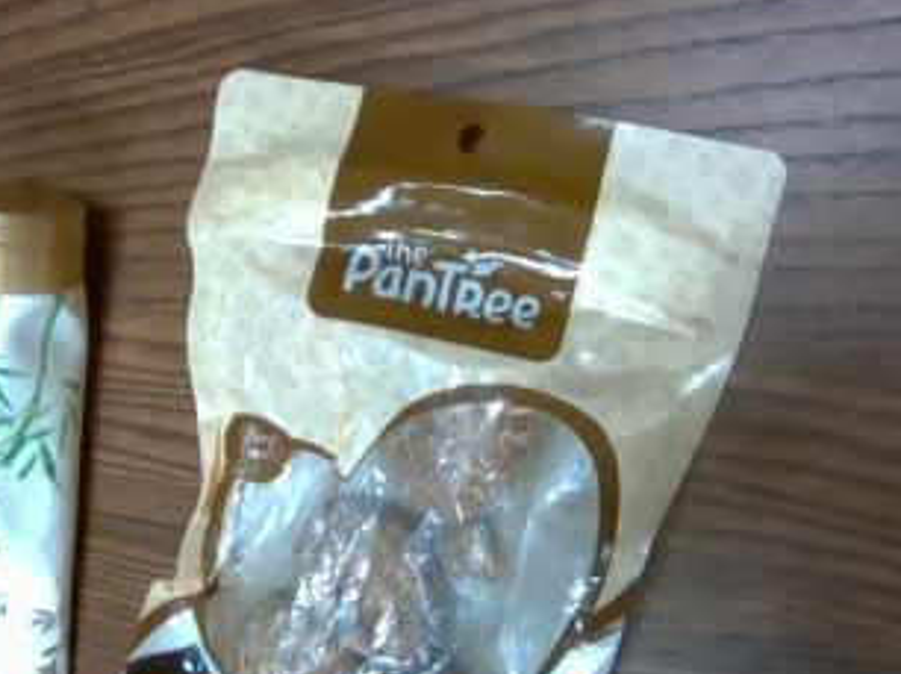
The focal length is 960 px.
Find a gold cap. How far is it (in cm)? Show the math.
Pixel: (7, 225)
Endpoints: (10, 183), (10, 292)
Apparent span = 292 - 183 = 109 px
Actual span ~ 3.6 cm
Distance = focal length * actual span / apparent span = 960 * 3.6 / 109 = 31.7 cm
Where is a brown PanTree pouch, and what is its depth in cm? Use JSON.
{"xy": [478, 260], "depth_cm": 25.5}
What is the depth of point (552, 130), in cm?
25.0
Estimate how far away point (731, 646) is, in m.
0.269
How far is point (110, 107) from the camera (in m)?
0.319
